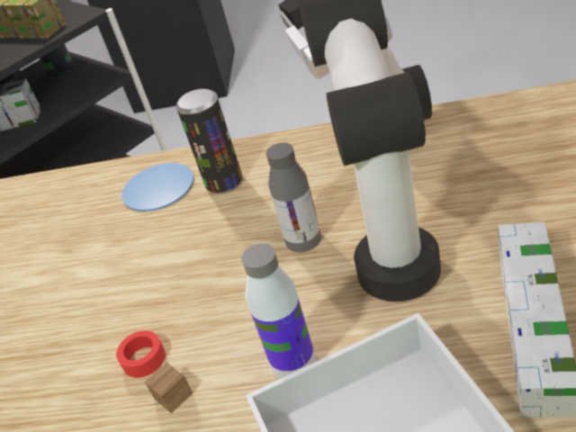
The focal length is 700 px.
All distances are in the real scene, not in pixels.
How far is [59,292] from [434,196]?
46.6 cm

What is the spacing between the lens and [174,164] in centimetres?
100.2

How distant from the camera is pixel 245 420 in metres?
0.649

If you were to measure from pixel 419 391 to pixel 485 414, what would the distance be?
0.077 metres

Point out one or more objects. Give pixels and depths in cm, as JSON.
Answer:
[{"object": "can", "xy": [210, 140], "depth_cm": 87.2}, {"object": "cube", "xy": [168, 387], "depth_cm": 66.2}]

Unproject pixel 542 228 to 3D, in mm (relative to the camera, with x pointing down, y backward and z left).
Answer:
(12, -697, -254)

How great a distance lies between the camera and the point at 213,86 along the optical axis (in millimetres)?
2596

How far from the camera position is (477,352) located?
0.652m

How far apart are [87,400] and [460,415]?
0.368 m

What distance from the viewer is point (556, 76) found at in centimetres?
225.9

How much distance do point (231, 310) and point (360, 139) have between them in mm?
265

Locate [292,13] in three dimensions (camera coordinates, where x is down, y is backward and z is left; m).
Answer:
(-0.300, -1.035, -0.006)

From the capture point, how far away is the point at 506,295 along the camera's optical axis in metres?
0.668

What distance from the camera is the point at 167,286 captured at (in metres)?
0.813

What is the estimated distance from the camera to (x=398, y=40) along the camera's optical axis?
2.674 m

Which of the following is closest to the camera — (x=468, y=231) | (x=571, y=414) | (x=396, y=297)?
(x=571, y=414)

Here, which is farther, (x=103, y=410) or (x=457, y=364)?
(x=103, y=410)

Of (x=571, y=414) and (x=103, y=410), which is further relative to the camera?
(x=103, y=410)
